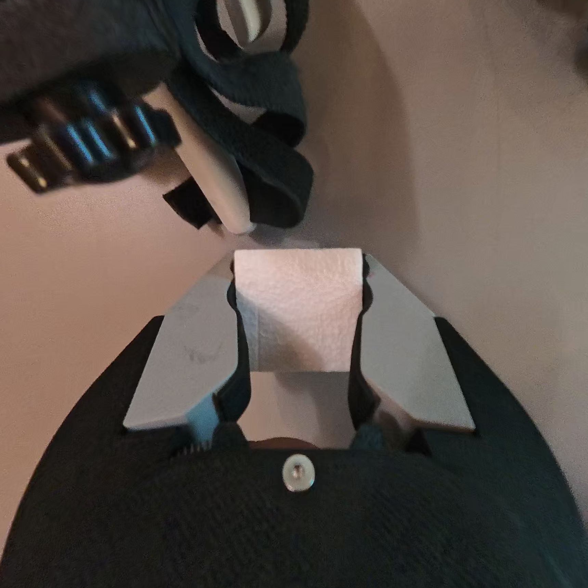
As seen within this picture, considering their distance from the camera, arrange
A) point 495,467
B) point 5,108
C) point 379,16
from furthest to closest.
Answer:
point 379,16, point 495,467, point 5,108

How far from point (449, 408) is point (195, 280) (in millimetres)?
136

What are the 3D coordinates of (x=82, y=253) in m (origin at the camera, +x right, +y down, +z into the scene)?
(-0.119, -0.024, 0.158)

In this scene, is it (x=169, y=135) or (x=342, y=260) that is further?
(x=342, y=260)

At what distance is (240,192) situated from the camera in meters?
0.123

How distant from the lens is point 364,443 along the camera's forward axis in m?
0.059

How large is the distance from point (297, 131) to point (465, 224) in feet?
0.337

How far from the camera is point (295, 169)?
10.9cm

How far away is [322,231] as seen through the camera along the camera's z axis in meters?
0.151

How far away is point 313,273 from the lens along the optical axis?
0.104 metres

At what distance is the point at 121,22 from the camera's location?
0.107 ft

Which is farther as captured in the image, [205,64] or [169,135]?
[205,64]

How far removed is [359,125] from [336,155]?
0.020 metres

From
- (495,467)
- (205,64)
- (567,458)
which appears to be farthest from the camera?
(567,458)

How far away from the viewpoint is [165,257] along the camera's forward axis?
6.17 inches

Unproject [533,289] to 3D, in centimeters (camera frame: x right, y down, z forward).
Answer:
(13.5, -0.3, 15.2)

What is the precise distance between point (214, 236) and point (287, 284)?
0.071 m

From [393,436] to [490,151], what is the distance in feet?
0.508

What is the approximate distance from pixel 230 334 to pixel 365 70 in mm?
149

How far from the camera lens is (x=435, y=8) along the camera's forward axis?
0.130 meters

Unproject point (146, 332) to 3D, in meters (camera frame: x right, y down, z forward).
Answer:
(-0.046, 0.012, 0.087)

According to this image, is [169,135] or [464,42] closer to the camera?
[169,135]

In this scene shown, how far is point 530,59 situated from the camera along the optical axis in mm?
132
